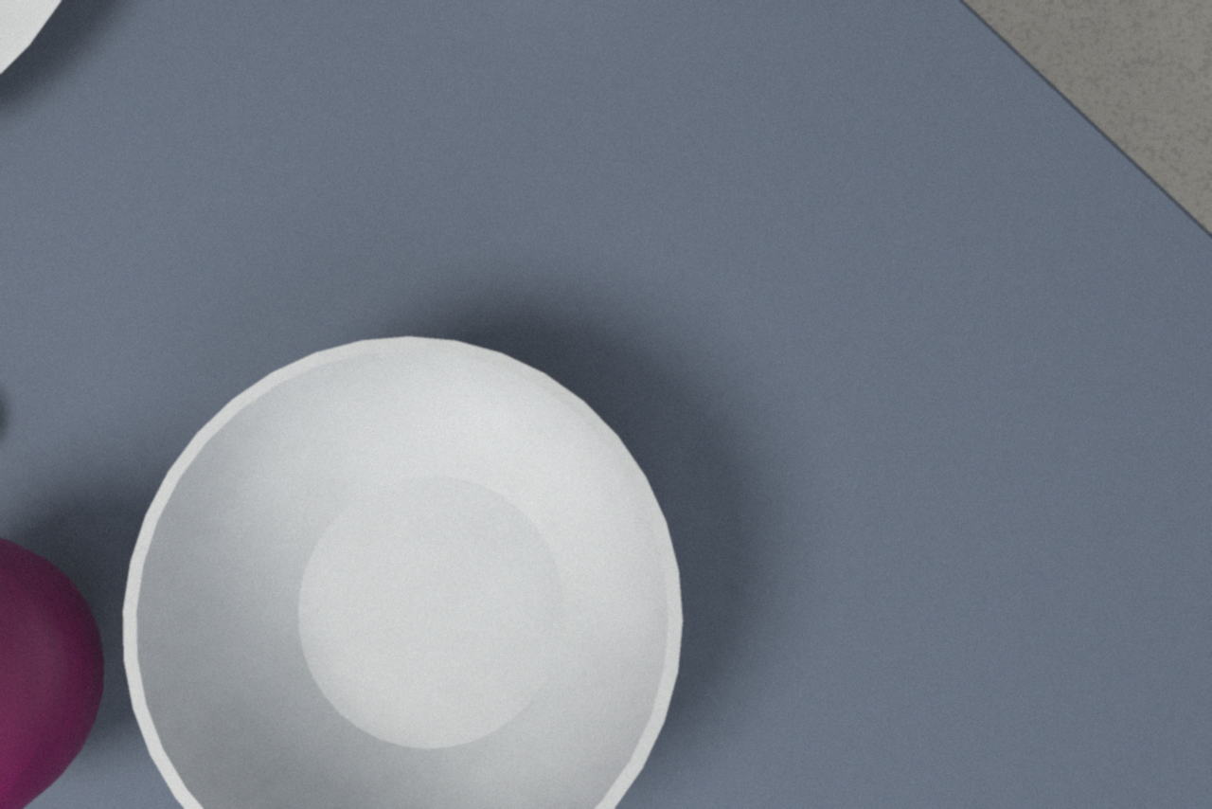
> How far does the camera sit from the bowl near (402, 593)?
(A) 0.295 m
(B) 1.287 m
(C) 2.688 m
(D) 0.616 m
A
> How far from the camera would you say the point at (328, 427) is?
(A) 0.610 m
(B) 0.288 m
B
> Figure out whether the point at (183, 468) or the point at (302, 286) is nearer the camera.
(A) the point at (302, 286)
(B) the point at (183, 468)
B
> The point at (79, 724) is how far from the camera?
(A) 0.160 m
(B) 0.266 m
B
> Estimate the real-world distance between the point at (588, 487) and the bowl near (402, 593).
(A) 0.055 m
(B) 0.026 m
A
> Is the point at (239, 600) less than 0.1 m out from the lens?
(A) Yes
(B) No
B
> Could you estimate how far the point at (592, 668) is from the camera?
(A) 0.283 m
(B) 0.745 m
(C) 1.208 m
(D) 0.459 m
A
